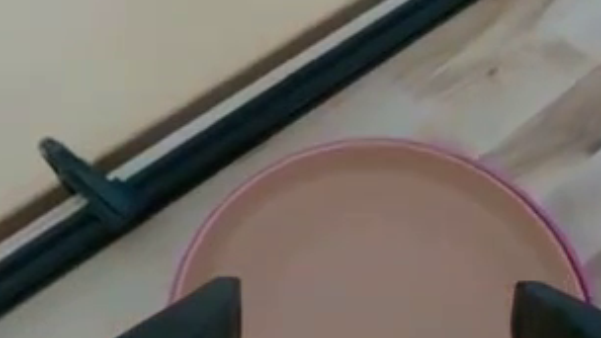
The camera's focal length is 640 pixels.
Input: Distance from camera to pixel <526, 60> minus distance to pixel <259, 291>: what is it? (Unit: cm)
Output: 9.0 centimeters
Input: How far do you reckon pixel <259, 291> is from pixel <265, 155>? (Unit: cm)
Output: 10.2 centimeters
Input: From where the camera is, is pixel <406, 155> the more distant one compared to pixel <265, 155>?
Output: no
Input: depth of pixel <289, 226>
(Unit: cm)
Output: 34.8 centimeters
Input: Camera-to-pixel <218, 68> range? (Unit: cm)
Output: 45.4 centimeters
